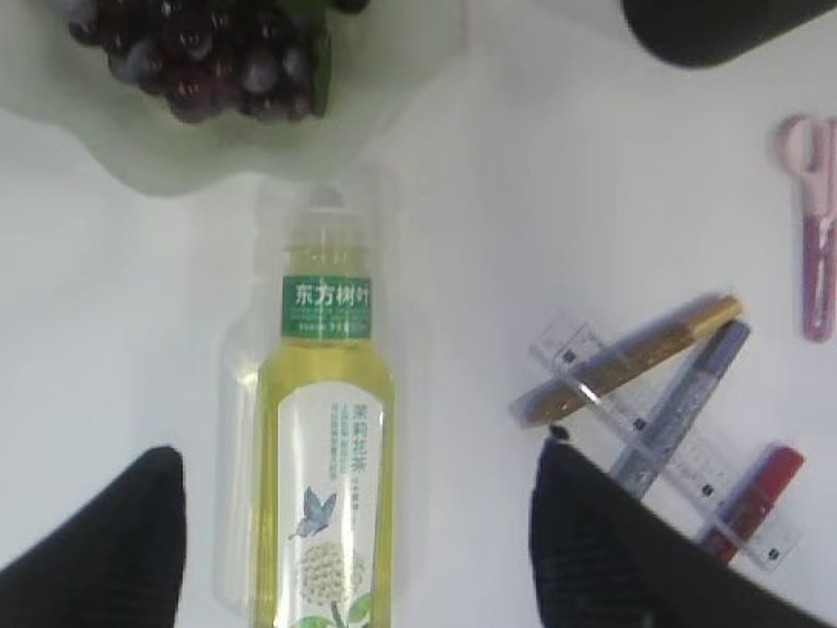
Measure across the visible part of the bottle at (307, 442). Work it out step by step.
True size ≈ 5.7 cm
Opposite edges: (256, 441), (391, 445)
Apparent size = √((391 − 256)² + (445 − 441)²) = 135 px
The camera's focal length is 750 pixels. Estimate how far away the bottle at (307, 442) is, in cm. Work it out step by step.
Distance from the camera = focal length × true size ÷ apparent size = 750 × 5.7 ÷ 135 = 31.7 cm
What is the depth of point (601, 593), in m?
0.092
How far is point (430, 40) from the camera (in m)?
0.360
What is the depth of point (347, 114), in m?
0.346
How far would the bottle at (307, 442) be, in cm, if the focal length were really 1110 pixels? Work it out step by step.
Distance from the camera = focal length × true size ÷ apparent size = 1110 × 5.7 ÷ 135 = 46.9 cm
